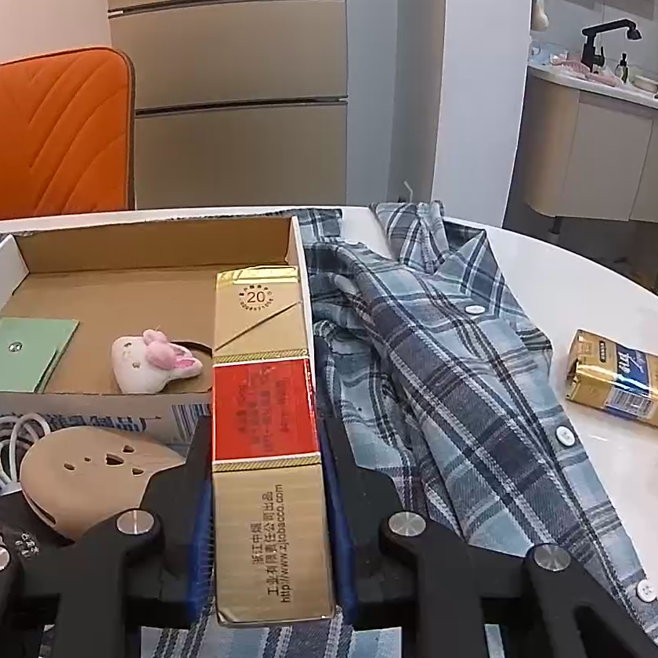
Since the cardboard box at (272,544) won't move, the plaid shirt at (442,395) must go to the left in the image to meet it.
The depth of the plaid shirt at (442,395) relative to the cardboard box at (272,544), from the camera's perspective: farther.
